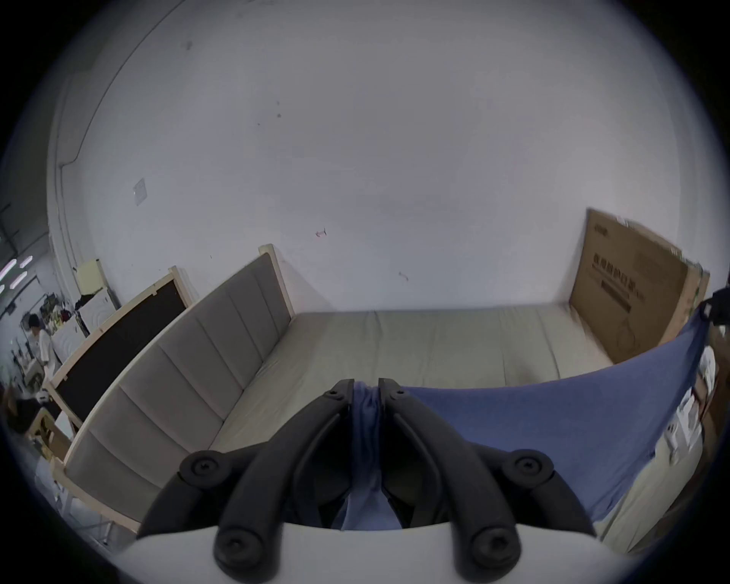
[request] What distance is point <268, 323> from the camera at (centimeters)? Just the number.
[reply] 86.6
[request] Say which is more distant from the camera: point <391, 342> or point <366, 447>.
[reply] point <391, 342>
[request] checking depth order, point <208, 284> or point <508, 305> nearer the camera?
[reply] point <508, 305>
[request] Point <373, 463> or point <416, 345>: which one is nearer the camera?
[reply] point <373, 463>
